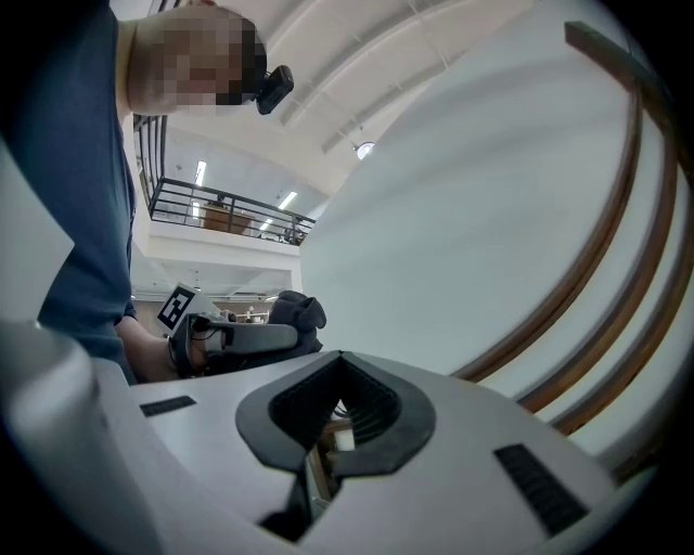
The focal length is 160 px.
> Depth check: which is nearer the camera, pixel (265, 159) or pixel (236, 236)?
pixel (236, 236)
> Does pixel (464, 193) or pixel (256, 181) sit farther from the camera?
pixel (256, 181)
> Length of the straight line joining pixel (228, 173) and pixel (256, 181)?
roughly 1.0 m
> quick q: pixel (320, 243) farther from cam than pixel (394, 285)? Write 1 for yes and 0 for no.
1
